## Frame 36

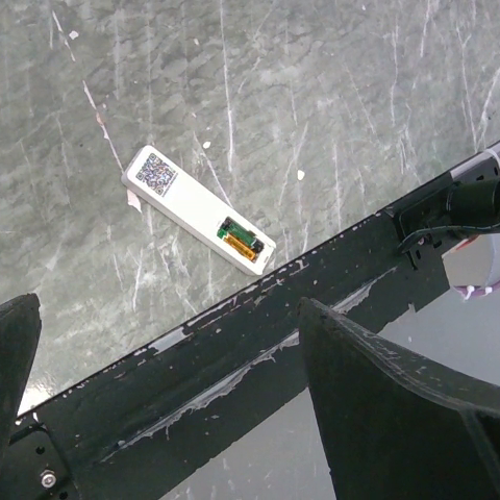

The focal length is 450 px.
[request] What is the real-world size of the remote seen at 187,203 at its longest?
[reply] It's 0.148 meters long.
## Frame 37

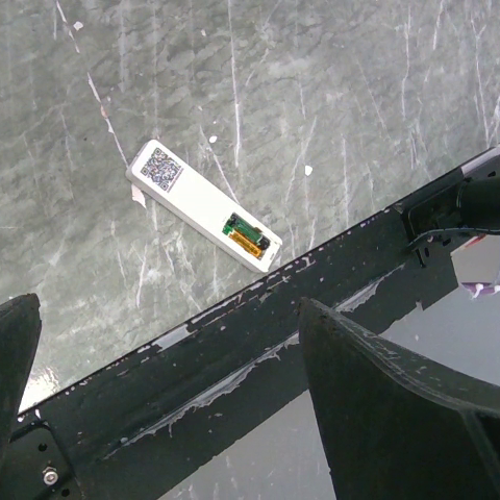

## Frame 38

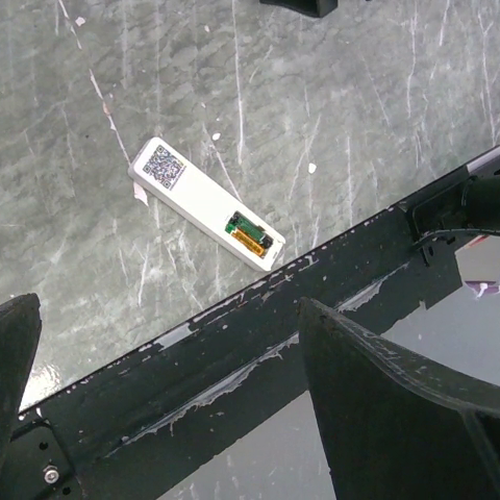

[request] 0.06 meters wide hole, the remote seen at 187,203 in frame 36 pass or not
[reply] Yep.
